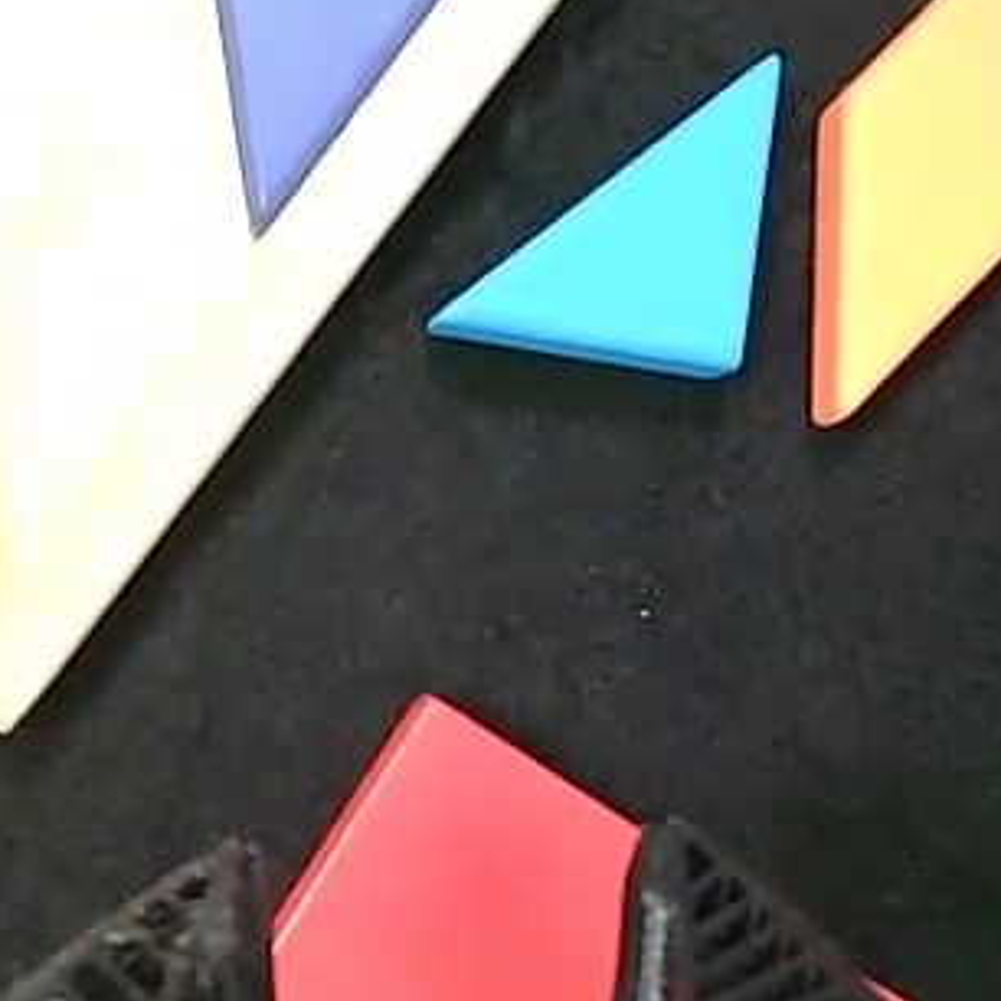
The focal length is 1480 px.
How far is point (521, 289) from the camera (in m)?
0.159
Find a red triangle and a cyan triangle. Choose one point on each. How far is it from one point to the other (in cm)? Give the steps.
Red triangle: at (456, 953), depth ~ 16.5 cm
Cyan triangle: at (642, 246), depth ~ 16.0 cm
Offset in the image plane ~ 8.0 cm
Depth offset = 16.5 - 16.0 = 0.5 cm
Straight-line distance = sqrt(offset in the image plane**2 + depth offset**2) = sqrt(8.0**2 + 0.5**2) = 8.0 cm
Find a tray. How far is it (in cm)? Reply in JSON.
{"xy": [63, 561], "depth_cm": 16.2}
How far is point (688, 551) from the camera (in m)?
0.171
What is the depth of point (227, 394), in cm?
16.2
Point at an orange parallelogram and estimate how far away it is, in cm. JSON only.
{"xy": [979, 148], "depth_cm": 16.4}
